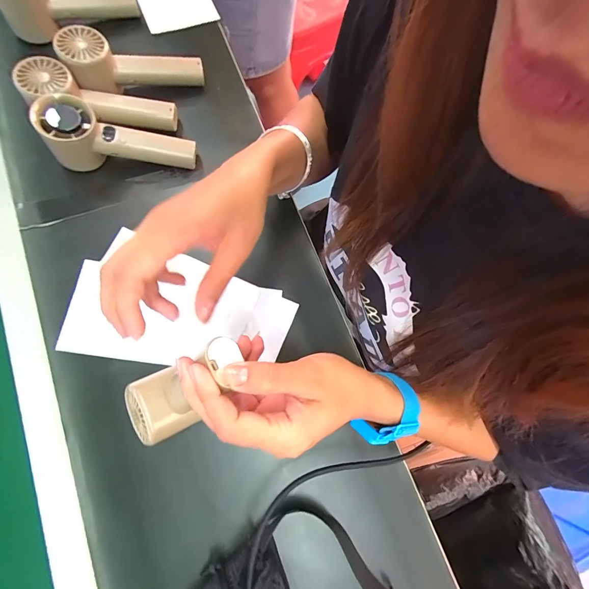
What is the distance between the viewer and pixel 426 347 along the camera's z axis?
250 mm

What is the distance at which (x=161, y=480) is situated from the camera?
0.303m

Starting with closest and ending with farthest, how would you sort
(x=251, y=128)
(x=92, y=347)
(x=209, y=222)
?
1. (x=209, y=222)
2. (x=92, y=347)
3. (x=251, y=128)

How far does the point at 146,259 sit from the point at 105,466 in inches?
8.85

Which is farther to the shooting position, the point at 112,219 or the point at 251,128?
the point at 251,128

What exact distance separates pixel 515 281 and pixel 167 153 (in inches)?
14.52

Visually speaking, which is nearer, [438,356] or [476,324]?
[476,324]

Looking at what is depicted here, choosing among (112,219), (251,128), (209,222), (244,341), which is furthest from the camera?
(251,128)

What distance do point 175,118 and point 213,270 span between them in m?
0.278

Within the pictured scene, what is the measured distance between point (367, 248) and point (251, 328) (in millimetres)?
157

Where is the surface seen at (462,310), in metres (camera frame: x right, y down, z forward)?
(0.120, 0.011, 0.222)

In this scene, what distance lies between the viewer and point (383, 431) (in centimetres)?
25.5

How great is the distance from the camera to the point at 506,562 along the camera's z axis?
441 mm

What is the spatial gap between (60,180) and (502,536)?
0.756m

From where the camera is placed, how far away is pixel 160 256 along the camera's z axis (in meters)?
0.189

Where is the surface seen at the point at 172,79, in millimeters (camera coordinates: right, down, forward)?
(-155, -274, 399)

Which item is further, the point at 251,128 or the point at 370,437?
the point at 251,128

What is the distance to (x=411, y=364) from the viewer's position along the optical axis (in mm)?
262

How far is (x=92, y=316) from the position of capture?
331mm

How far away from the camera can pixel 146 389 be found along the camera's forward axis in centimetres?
27.1

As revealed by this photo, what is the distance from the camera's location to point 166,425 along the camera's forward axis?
0.267 metres

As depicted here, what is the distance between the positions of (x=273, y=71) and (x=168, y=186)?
570 millimetres

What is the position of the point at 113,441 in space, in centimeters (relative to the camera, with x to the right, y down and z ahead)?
(-17.2, 13.9, 29.6)
